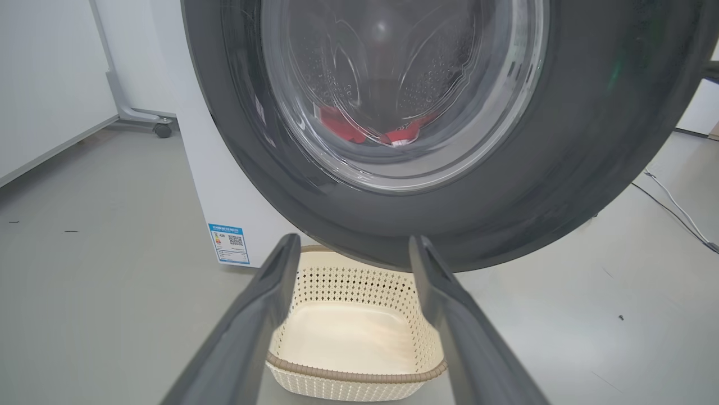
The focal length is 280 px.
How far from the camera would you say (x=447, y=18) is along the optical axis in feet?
1.146

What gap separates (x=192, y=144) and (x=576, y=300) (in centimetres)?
93.6

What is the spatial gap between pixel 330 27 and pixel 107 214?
61.9 centimetres

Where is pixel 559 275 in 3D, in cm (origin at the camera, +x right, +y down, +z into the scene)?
(55.1, 16.7, 74.6)

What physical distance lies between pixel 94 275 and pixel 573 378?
37.04 inches

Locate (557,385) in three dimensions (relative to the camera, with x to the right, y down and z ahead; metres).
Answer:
(0.381, 0.328, 0.513)

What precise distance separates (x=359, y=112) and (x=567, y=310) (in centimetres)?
68.5

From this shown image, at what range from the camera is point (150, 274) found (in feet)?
1.682

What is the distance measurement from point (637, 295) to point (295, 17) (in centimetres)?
107.7

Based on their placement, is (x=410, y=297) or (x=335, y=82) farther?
(x=410, y=297)

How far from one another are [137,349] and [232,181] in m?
0.309

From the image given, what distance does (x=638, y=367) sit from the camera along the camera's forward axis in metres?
0.575

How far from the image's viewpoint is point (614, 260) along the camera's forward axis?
84.7 centimetres

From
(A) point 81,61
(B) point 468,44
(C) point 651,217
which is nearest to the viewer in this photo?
(B) point 468,44

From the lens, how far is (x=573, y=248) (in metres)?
0.847

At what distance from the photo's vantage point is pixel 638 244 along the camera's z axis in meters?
0.947

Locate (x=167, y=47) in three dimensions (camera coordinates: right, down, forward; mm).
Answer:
(-270, -236, 371)

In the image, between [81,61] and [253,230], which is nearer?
[253,230]

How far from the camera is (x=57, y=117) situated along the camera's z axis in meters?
0.791

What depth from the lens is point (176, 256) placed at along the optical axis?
1.816 feet

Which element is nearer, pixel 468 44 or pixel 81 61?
pixel 468 44

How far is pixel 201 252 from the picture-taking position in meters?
0.573

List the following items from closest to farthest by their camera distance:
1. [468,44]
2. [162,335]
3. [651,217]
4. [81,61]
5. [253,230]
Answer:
1. [468,44]
2. [162,335]
3. [253,230]
4. [81,61]
5. [651,217]
